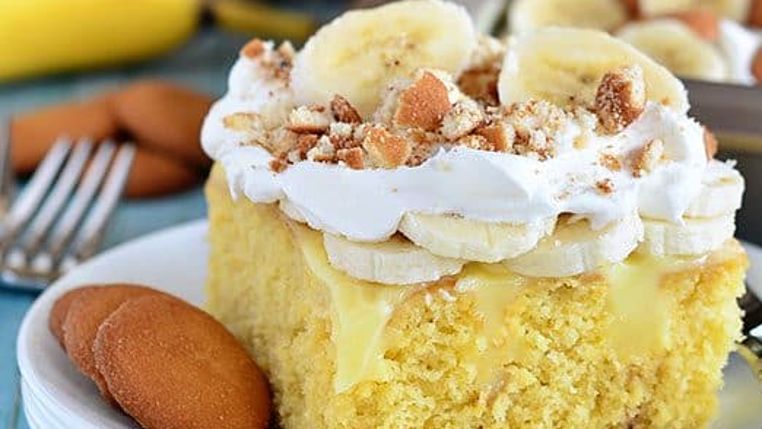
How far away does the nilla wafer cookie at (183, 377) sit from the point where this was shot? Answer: about 0.506 m
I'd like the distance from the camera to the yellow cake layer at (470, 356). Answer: about 0.499 m
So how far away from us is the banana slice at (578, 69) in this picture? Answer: about 0.525 m
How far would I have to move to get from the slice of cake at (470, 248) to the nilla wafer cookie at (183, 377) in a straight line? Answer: about 0.063 m
